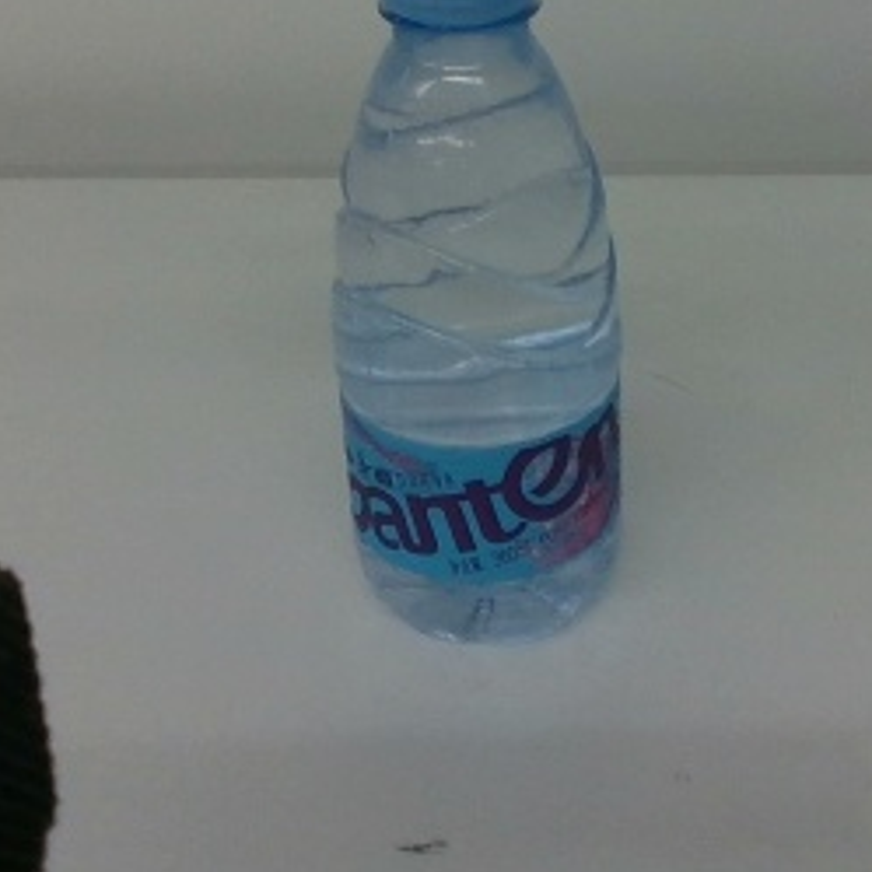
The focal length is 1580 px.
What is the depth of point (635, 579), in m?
0.39
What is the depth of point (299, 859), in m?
0.32
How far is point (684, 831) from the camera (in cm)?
32.3
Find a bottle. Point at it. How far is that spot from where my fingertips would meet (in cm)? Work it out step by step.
Where the fingertips would meet: pixel (627, 712), depth ≈ 11.9 cm
Bottle: pixel (478, 330), depth ≈ 31.8 cm
Forward = object depth - fingertip depth = 31.8 - 11.9 = 19.9 cm
Right of the fingertips ≈ -1.8 cm
Down from the fingertips ≈ -2.3 cm
Distance = sqrt(forward^2 + right^2 + down^2) = sqrt(19.9^2 + (-1.8)^2 + (-2.3)^2) = 20.1 cm
